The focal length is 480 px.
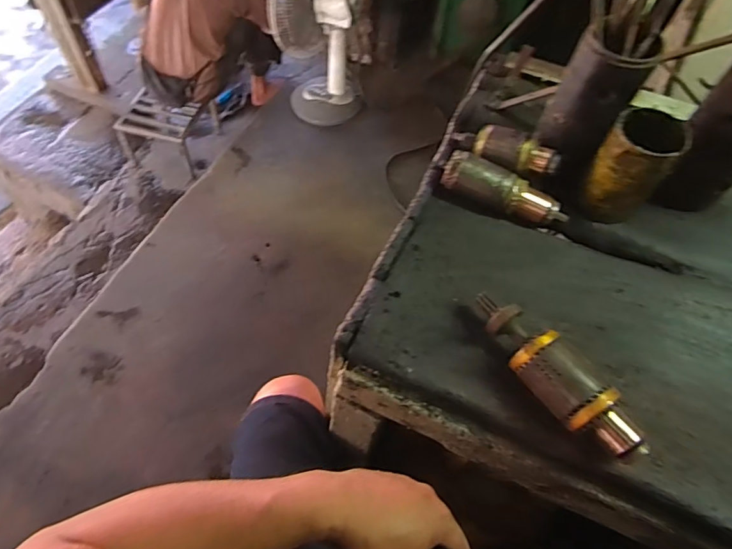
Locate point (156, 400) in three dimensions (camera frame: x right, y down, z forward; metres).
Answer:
(-0.581, 0.348, 1.252)

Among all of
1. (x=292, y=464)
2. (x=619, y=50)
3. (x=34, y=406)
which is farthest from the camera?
(x=34, y=406)

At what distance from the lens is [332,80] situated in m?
1.997

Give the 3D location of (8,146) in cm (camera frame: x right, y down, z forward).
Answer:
(-169.8, -61.0, 214.6)

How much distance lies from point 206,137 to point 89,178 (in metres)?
0.556

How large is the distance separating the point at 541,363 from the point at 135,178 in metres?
2.095

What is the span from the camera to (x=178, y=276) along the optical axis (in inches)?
59.32

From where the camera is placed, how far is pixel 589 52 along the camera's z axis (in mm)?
535

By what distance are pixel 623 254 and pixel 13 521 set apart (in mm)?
1392

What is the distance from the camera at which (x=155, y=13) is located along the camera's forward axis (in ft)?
6.030

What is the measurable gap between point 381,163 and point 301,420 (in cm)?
136.8

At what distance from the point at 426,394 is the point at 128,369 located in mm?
1109

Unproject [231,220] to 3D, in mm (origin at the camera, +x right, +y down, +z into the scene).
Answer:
(-486, -191, 1684)

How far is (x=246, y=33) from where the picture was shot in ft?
6.841

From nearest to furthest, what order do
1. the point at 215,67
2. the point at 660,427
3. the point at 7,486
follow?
the point at 660,427
the point at 7,486
the point at 215,67

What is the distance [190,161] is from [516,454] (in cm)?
199.7

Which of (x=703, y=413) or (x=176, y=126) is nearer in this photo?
(x=703, y=413)

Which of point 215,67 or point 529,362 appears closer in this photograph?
point 529,362

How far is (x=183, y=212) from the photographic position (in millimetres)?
1699

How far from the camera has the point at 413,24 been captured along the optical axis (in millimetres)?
2203

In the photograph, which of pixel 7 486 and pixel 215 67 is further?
pixel 215 67

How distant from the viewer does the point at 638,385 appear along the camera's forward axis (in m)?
0.527

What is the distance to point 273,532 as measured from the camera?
0.370 metres
